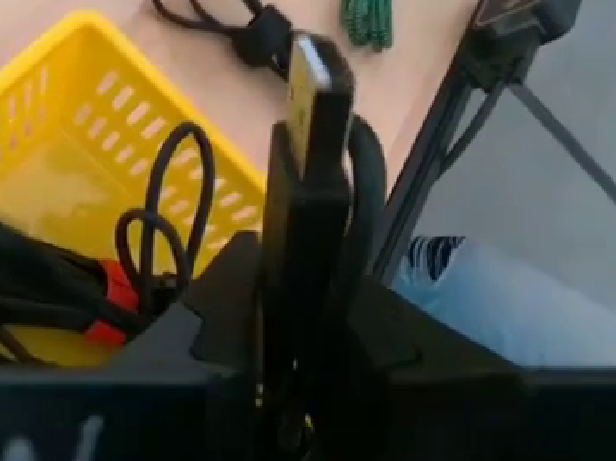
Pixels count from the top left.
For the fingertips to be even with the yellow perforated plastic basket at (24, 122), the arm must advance 0.082 meters.
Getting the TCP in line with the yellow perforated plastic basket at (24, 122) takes 0.078 meters to the left and 0.005 meters up.
